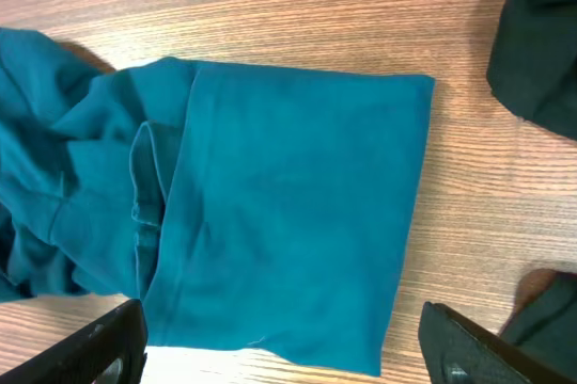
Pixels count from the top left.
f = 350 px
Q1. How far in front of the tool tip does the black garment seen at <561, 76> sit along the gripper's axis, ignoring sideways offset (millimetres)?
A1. 133

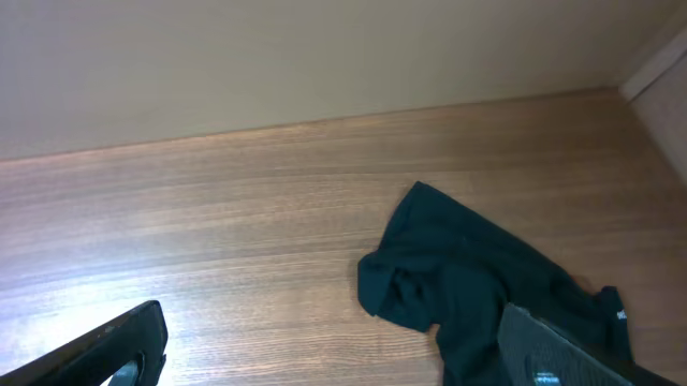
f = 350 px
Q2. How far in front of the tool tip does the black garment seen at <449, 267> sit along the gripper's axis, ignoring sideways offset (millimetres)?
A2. 269

